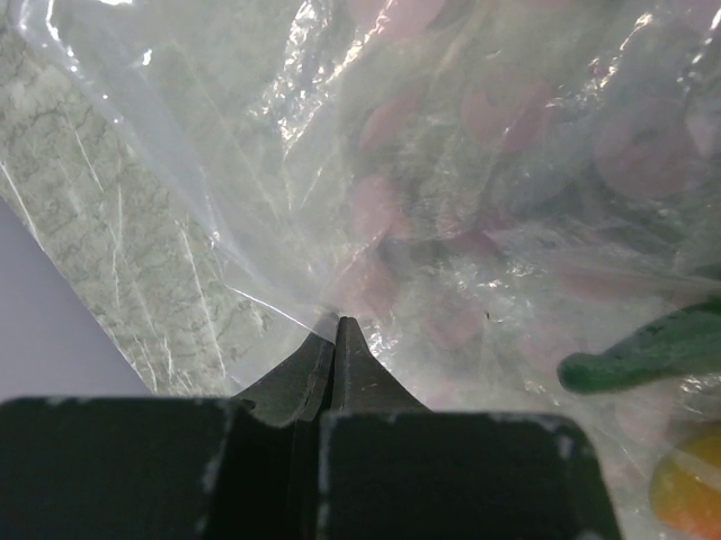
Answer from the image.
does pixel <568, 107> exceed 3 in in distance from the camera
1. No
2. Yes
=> 2. Yes
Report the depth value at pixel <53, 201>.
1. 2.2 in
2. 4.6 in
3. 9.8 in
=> 3. 9.8 in
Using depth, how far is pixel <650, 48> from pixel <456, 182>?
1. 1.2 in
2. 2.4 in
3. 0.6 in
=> 2. 2.4 in
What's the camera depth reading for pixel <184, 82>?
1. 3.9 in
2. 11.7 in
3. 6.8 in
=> 3. 6.8 in
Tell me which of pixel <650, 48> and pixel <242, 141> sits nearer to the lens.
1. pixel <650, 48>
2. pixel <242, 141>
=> 1. pixel <650, 48>
